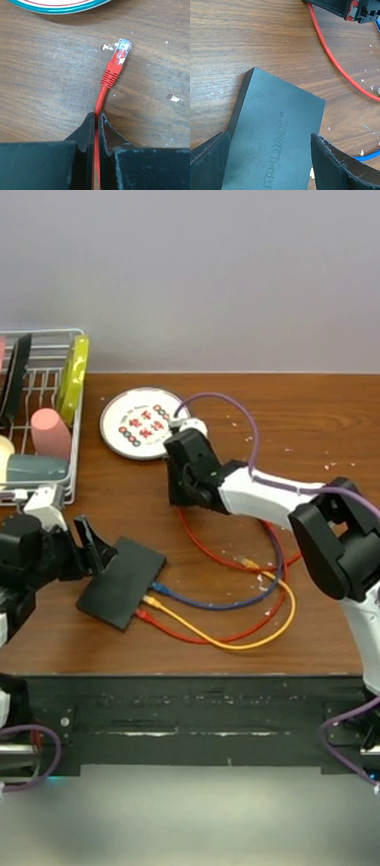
Given the gripper's current pointing direction, how far ahead of the fingertips is the switch near (277,164)? -> 1.2cm
